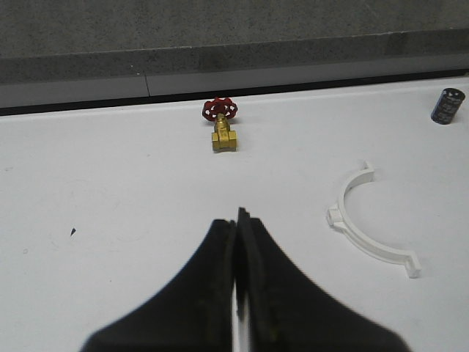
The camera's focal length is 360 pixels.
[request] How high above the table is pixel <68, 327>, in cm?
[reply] 0.0 cm
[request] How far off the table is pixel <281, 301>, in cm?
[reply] 28.6 cm
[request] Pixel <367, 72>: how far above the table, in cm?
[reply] 1.8 cm
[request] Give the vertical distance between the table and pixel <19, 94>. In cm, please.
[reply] 3.5 cm
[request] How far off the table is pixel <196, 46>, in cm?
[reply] 9.3 cm
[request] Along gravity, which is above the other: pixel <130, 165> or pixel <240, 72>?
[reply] pixel <240, 72>
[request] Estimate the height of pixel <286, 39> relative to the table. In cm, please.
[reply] 9.2 cm
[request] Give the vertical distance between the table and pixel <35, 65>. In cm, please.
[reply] 8.4 cm
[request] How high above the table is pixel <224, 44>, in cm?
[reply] 9.2 cm
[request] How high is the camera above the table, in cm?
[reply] 35.5 cm
